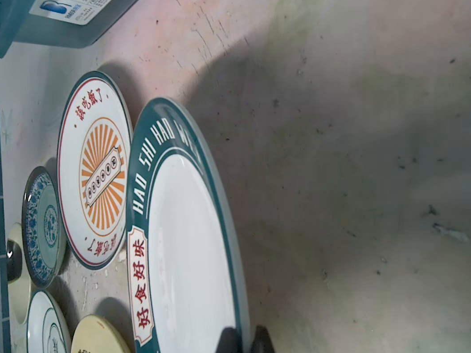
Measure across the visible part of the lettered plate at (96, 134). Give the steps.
Real size ≈ 18.3 cm
Opposite edges: (85, 265), (100, 72)
Apparent size = √((100 - 85)² + (265 - 72)²) = 194 px
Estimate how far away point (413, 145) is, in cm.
12.5
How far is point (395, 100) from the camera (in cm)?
13.0
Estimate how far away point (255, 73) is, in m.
0.180
